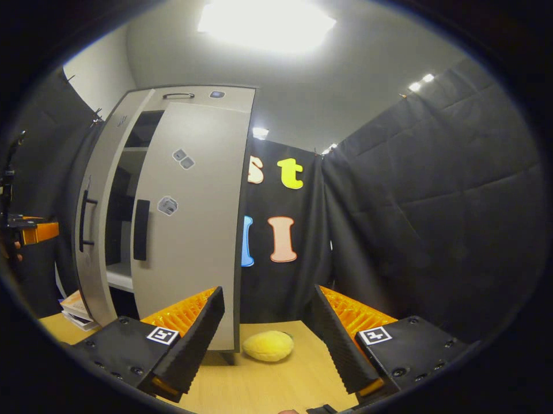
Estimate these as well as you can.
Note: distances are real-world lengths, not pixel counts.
Straight-line distance, point (352,168) to point (298,174): 41 cm.
The distance from the camera to point (298,174) is 134 cm.
The additional distance from the camera to point (337,278), beyond point (396,209), is 33 cm.
The distance between the lens and point (272,208) is 114 cm.
From the lens, point (229,329) is about 39 cm away.
The distance from the camera to point (352,168) is 107 cm.
From point (396,209) to point (309,243) it is 60 cm.
